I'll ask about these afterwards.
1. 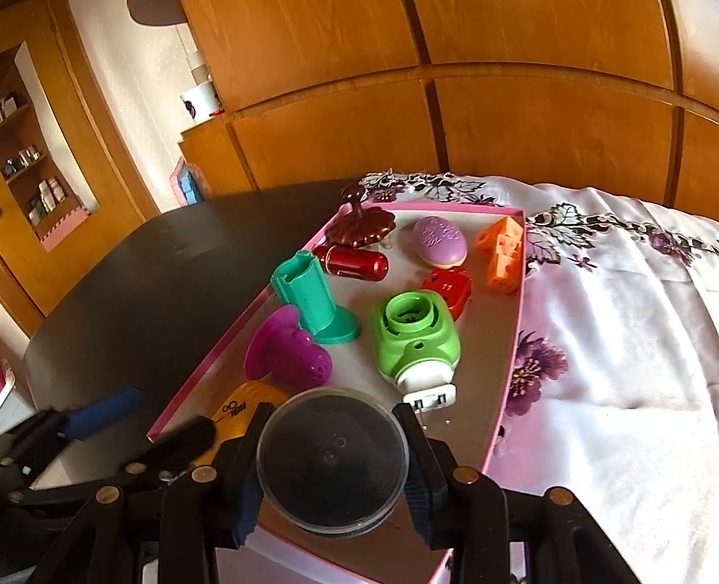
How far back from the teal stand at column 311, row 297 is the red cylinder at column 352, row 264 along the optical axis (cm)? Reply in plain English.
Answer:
The red cylinder at column 352, row 264 sits 5.4 cm further back.
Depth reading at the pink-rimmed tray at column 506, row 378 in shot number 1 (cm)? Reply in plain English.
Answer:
I'd estimate 16.5 cm.
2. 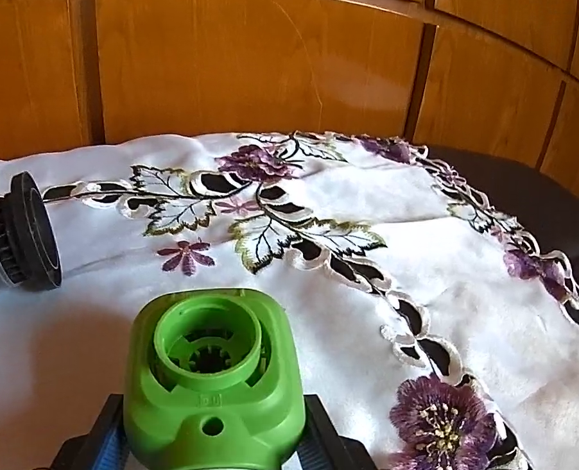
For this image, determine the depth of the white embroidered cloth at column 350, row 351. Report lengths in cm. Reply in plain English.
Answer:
Maybe 16.1 cm.
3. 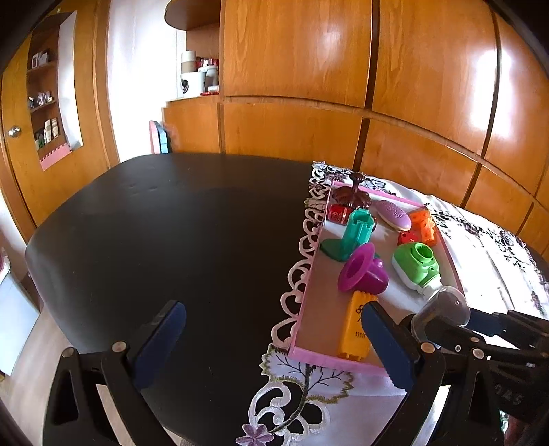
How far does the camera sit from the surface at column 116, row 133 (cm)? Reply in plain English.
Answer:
It's 115.7 cm away.
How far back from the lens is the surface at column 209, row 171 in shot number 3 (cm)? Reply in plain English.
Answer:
The camera is 45.4 cm from the surface at column 209, row 171 in shot number 3.
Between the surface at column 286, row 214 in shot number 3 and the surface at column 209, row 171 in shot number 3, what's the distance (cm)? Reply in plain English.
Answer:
That's roughly 24.7 cm.
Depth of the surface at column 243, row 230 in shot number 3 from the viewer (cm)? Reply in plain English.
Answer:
The camera is 28.8 cm from the surface at column 243, row 230 in shot number 3.
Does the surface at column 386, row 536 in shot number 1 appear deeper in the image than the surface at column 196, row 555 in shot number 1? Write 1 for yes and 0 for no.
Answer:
1
